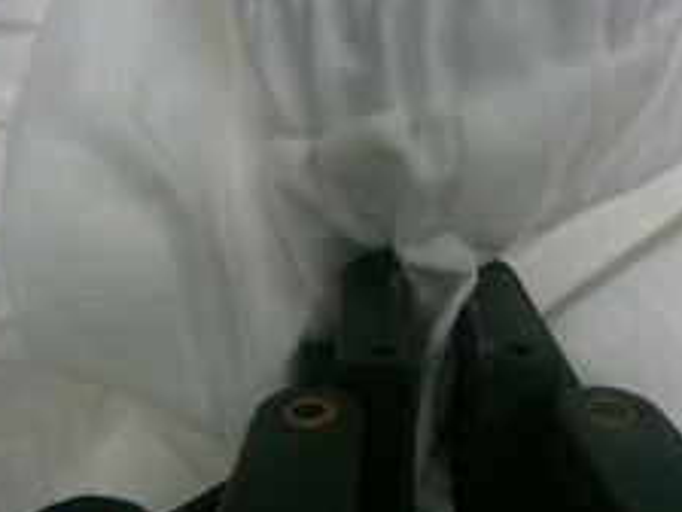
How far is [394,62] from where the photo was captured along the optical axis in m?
0.135

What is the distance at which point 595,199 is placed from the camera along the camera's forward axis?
0.489 feet

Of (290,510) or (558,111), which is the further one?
(558,111)

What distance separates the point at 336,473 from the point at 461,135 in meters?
0.085

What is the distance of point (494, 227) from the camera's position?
136 mm

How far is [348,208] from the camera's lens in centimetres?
12.3

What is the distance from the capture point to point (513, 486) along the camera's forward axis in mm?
78

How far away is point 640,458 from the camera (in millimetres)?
62

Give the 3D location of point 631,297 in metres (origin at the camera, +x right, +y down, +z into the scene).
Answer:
(0.062, 0.009, 0.138)

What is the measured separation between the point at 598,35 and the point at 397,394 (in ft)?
0.342

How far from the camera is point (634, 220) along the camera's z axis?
149 mm

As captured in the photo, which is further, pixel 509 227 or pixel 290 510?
pixel 509 227

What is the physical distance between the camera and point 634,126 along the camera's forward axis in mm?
150

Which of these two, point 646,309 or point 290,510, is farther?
point 646,309

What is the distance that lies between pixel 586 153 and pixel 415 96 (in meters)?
0.041

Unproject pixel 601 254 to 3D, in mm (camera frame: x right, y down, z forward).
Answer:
(58, 0, 146)

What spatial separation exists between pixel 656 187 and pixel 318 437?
0.121m

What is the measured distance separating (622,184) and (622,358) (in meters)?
0.044

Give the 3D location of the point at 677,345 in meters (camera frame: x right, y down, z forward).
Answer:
(0.068, 0.018, 0.130)

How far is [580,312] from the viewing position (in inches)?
5.44

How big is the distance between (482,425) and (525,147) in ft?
0.244
